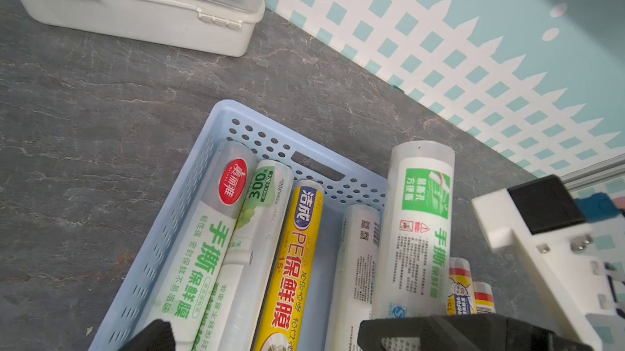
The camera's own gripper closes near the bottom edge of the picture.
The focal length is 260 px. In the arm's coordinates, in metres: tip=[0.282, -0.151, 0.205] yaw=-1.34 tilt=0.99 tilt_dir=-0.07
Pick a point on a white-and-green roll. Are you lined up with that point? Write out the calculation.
White-and-green roll: at (416, 225)
Spot straight below the gripper: (220, 331)
Offset right in the picture: about 0.103 m
Offset up in the picture: about 0.061 m
Picture right, in the arm's axes = (cos(yaw), sin(yaw)) = (cos(-1.34), sin(-1.34)) = (0.229, -0.973)
Picture up, in the arm's axes = (-sin(yaw), cos(yaw)) = (0.973, 0.229)
Move = offset right * picture right + offset up * picture up = 0.103 * (0.229, -0.973) + 0.061 * (0.973, 0.229) = (0.083, -0.086) m
Target = tip + move = (0.282, -0.151) + (0.083, -0.086) = (0.365, -0.237) m
Length of the move = sqrt(0.083^2 + (-0.086)^2) = 0.120 m
Lined up (within 0.02 m)? 0.120 >= 0.02, so no
